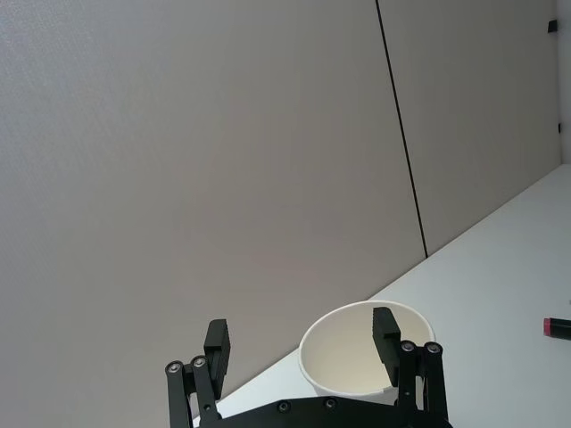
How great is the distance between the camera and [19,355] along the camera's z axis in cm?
27.3

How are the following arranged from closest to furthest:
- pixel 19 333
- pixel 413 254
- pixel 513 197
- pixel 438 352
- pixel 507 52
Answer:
1. pixel 438 352
2. pixel 19 333
3. pixel 413 254
4. pixel 507 52
5. pixel 513 197

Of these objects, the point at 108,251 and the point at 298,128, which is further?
the point at 298,128

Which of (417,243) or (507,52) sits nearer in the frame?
(417,243)

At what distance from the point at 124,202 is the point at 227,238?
3.99 inches

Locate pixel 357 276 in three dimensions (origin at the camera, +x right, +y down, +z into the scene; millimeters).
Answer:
(90, 87, 449)

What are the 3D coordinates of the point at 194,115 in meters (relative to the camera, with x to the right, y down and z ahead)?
(-0.085, -0.085, 0.322)

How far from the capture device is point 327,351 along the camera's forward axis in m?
0.254

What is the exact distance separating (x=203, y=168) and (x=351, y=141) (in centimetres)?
18.3

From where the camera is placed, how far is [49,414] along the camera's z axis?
0.947 ft

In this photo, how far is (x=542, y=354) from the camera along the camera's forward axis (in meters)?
0.317

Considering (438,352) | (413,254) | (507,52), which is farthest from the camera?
(507,52)

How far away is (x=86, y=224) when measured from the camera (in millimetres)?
287

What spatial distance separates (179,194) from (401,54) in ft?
1.077

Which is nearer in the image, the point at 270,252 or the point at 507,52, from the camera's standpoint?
the point at 270,252

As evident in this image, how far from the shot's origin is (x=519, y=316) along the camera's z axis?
1.198 feet

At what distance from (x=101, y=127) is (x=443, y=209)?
458 millimetres

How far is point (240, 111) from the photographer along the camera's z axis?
344mm

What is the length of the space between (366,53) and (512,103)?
0.331 meters

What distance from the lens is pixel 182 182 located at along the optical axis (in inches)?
12.73

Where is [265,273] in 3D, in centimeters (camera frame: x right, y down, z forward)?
(-2.3, 7.0, 38.0)

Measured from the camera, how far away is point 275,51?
13.98 inches

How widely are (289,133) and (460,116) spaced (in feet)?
0.980
